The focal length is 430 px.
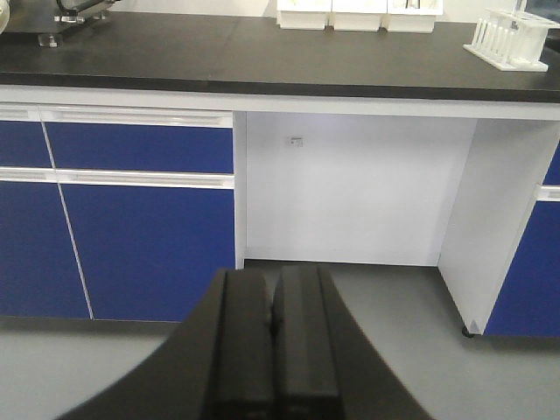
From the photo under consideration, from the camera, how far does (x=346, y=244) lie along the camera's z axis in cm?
143.3

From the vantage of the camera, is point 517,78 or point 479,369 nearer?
point 517,78

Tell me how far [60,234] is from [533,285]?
3.711ft

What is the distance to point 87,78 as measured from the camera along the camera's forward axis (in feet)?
2.72

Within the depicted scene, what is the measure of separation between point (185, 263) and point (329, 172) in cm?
50.9

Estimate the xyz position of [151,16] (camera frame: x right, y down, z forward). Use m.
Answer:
(-0.377, -0.552, 1.368)

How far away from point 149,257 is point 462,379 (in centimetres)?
82.8

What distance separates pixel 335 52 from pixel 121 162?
1.848 ft

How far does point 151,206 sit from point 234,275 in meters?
0.92

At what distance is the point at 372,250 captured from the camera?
1.44 metres

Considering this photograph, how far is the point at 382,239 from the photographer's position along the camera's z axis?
1.42 m

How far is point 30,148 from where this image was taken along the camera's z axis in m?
0.92

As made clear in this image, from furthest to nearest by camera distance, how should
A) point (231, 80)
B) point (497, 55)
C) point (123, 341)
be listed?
point (123, 341)
point (497, 55)
point (231, 80)

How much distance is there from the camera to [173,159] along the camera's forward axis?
934 millimetres

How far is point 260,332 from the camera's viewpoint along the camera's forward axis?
0.09 meters

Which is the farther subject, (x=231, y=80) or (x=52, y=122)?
(x=52, y=122)

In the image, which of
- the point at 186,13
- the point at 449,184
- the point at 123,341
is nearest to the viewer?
the point at 123,341

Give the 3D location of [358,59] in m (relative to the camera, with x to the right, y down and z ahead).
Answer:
(0.197, -0.300, 0.990)

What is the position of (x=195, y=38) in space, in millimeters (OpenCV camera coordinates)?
(-196, -392, 1116)

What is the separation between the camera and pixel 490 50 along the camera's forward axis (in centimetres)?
101.4

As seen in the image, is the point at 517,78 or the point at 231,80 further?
the point at 517,78

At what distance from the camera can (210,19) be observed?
136.2cm

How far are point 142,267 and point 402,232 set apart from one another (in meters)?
0.81
